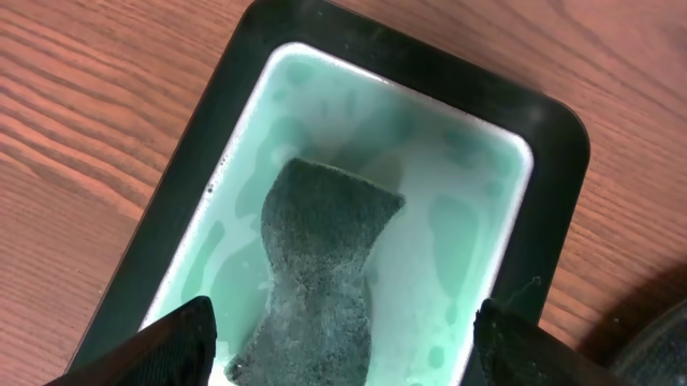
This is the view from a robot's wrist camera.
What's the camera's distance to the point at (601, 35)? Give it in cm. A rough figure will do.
23 cm
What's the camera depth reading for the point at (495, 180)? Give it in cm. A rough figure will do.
21 cm
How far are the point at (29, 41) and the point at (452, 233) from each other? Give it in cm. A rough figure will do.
27 cm
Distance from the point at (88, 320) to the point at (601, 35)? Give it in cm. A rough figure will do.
36 cm
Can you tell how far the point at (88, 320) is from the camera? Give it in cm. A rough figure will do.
19 cm
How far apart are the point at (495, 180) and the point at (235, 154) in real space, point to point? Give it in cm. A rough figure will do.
15 cm
